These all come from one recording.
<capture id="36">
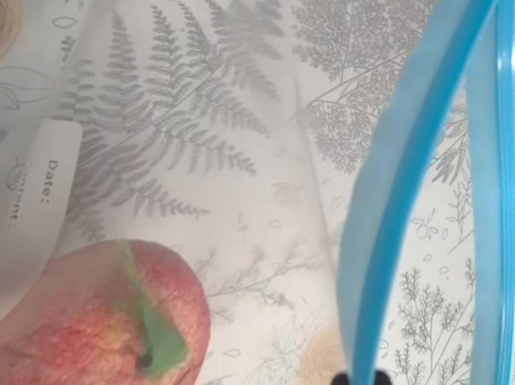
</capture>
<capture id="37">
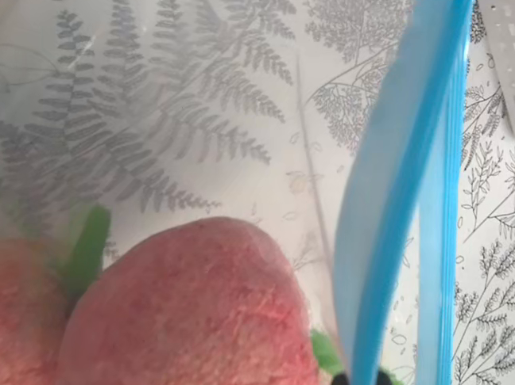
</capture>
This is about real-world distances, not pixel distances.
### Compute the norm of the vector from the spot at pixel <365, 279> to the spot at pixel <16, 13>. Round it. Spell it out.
eighteen centimetres

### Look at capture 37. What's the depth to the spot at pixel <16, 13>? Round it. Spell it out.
twenty-one centimetres

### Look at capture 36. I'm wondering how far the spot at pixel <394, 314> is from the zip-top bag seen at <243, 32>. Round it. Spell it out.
eighteen centimetres

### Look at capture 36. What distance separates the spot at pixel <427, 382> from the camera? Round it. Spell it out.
thirty-three centimetres

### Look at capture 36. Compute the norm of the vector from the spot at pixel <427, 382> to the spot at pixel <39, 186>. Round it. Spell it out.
twenty-four centimetres

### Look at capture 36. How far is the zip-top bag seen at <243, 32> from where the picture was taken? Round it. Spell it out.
twenty-six centimetres

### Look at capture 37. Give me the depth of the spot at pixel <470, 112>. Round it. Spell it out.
thirty centimetres

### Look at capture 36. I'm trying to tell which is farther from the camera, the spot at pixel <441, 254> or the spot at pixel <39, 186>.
the spot at pixel <441, 254>

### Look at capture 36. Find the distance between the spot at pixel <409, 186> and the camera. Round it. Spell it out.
nine centimetres

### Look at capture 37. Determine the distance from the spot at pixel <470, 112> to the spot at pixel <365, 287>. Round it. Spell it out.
twenty-five centimetres

